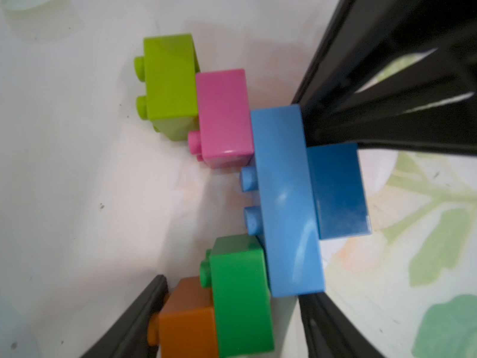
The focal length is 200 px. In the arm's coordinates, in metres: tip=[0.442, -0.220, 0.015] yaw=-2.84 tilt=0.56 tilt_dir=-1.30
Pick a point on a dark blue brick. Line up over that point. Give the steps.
Dark blue brick: at (338, 191)
Going straight down, the gripper lands at: (235, 286)
Offset right in the image: about 0.039 m
Offset up in the image: about 0.041 m
Image right, in the arm's axes = (cos(yaw), sin(yaw)) = (cos(-2.84), sin(-2.84)) = (-0.955, -0.297)
Image up, in the arm's axes = (-sin(yaw), cos(yaw)) = (0.297, -0.955)
Move = offset right * image right + offset up * image up = 0.039 * (-0.955, -0.297) + 0.041 * (0.297, -0.955) = (-0.025, -0.051) m
Target = tip + move = (0.442, -0.220) + (-0.025, -0.051) = (0.417, -0.271) m
Length of the move = sqrt((-0.025)^2 + (-0.051)^2) = 0.057 m
Lined up to begin with (within 0.02 m)? 0.057 >= 0.02, so no
